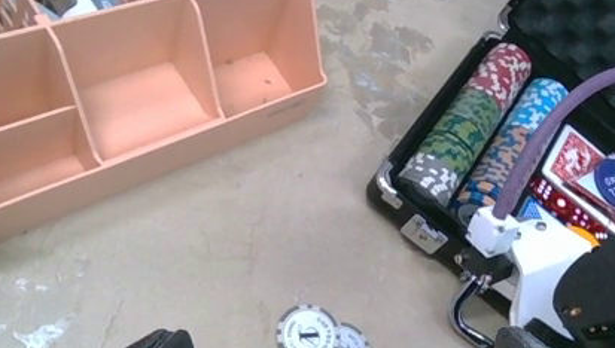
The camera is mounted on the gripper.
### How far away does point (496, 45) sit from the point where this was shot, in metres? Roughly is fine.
0.53 metres

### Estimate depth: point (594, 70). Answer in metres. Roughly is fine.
0.53 metres

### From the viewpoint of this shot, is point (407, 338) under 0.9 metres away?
yes

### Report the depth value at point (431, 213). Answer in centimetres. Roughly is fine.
43 centimetres

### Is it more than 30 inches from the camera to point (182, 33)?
no

